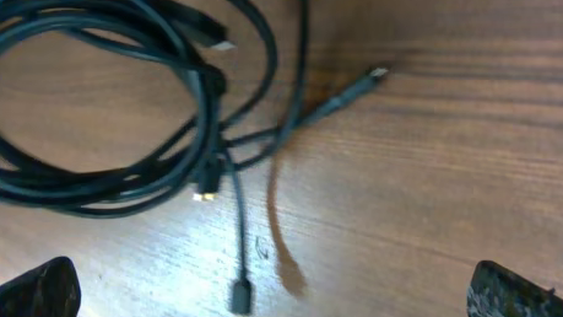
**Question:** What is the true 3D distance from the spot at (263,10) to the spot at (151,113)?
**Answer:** The vector from the spot at (263,10) to the spot at (151,113) has a length of 0.140 metres.

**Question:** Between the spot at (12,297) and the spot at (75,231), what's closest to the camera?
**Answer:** Between the spot at (75,231) and the spot at (12,297), the nearer to the camera turns out to be the spot at (12,297).

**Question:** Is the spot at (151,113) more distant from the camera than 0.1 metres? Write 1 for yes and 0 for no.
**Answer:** 1

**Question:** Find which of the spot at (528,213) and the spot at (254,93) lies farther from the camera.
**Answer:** Ranking the spot at (528,213) and the spot at (254,93) by depth, the farther comes out as the spot at (254,93).

